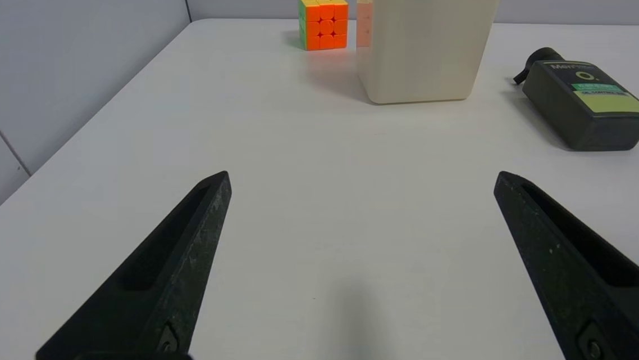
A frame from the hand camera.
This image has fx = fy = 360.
Not the pixel distance, the real one: how far is the surface at [357, 358] from the colour cube @ [322, 21]?
A: 23 inches
B: 16 inches
C: 34 inches
D: 49 inches
B: 16 inches
Report the depth difference of the colour cube @ [322, 21] with respect to the white box @ [426, 47].
A: 5 inches
B: 3 inches
A: 5 inches
what is distance of the surface at [357, 358] to the camera
A: 7 inches
B: 13 inches
C: 4 inches
A: 7 inches
Figure out whether the surface at [396, 301] or the surface at [610, 227] is nearer the camera.
A: the surface at [396, 301]
B: the surface at [610, 227]
A: the surface at [396, 301]
What's the depth of the surface at [23, 342] in this frame?
A: 8 inches
B: 15 inches
C: 4 inches
A: 8 inches
the depth at the surface at [124, 287]? [inches] A rough figure will do.
3 inches
Give me the depth of the surface at [533, 340].
A: 3 inches
B: 7 inches
B: 7 inches
Could you estimate how far the surface at [540, 347] is from the camera?
A: 7 inches
B: 32 inches
C: 15 inches
D: 68 inches
A: 7 inches
